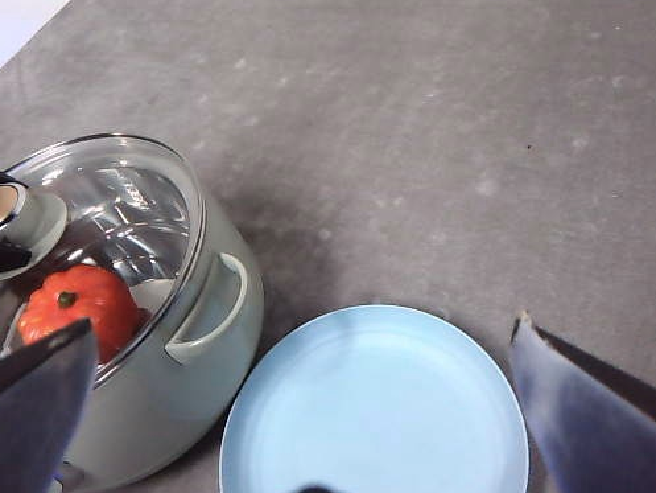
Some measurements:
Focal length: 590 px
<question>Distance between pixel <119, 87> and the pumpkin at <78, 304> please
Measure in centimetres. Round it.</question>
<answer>45 cm.</answer>
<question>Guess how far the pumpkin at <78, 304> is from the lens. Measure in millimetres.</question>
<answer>410 mm.</answer>
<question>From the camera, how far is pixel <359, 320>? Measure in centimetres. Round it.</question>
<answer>45 cm.</answer>
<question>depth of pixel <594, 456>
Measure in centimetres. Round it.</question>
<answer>10 cm.</answer>
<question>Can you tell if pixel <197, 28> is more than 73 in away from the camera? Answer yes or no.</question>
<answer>No.</answer>
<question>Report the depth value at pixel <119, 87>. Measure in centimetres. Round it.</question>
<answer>77 cm.</answer>
